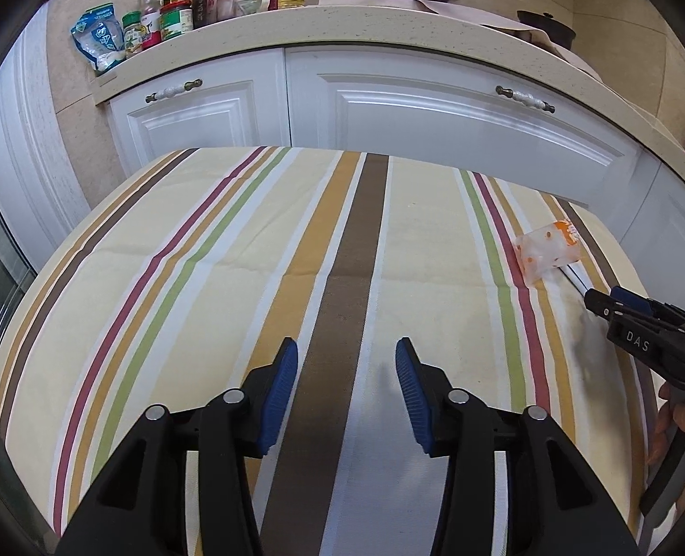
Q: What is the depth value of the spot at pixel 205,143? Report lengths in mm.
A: ~409 mm
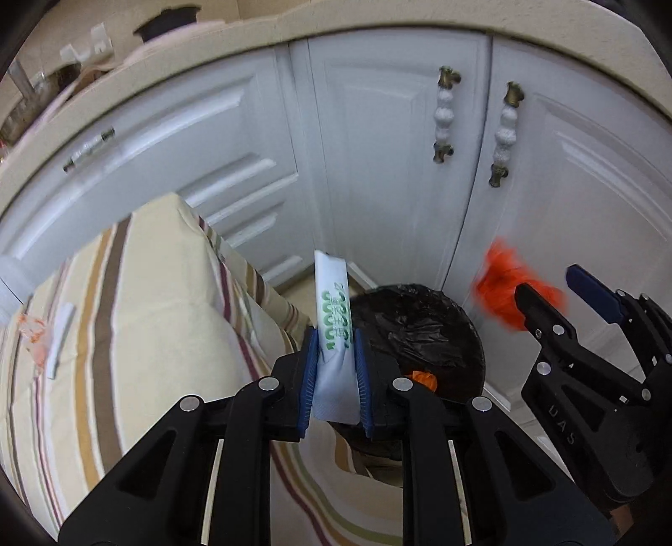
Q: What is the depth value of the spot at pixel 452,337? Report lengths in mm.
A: ~396 mm
